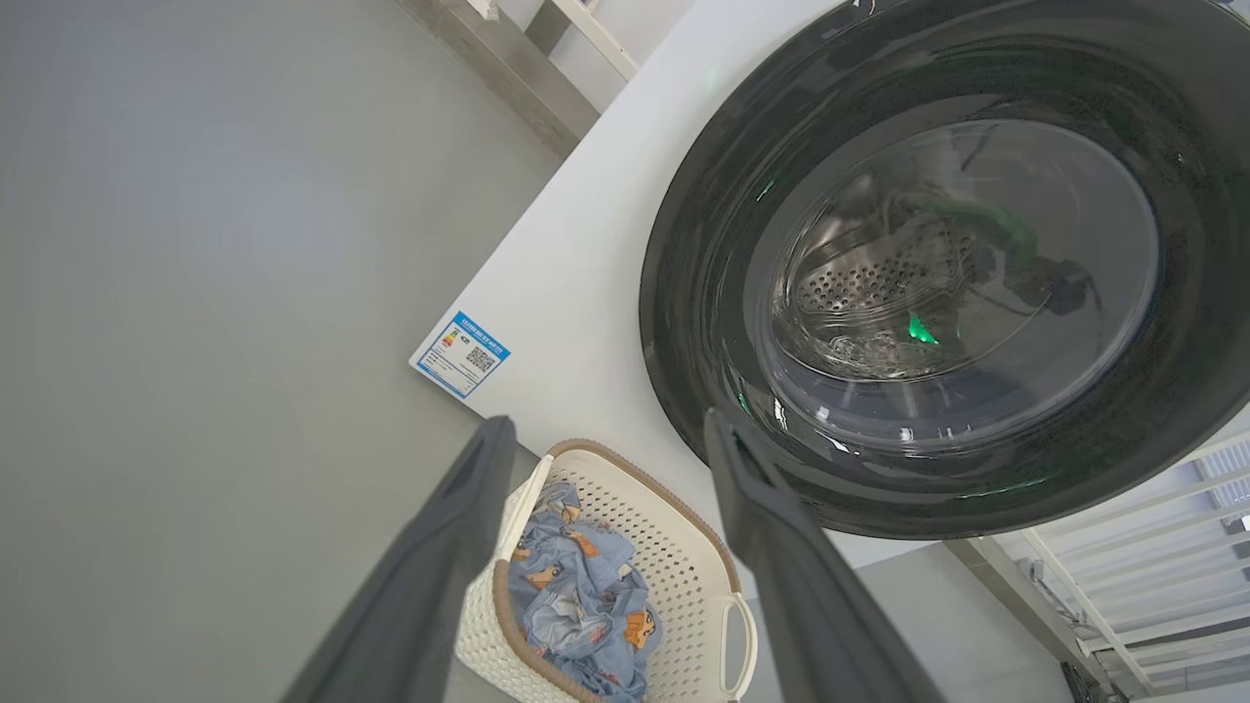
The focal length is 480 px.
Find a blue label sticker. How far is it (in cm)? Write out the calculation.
Position in the image: (462, 357)
Endpoints: (438, 337), (485, 376)
Size in the image = √((485 − 438)² + (376 − 337)²) = 61 px
True size ≈ 6.2 cm
Depth = focal length × true size / size in the image = 480 × 6.2 / 61 = 48.8 cm
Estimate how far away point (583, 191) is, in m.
0.370
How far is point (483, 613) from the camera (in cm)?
36.3
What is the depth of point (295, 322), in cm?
47.6
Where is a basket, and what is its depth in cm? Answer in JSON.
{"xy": [684, 562], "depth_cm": 55.2}
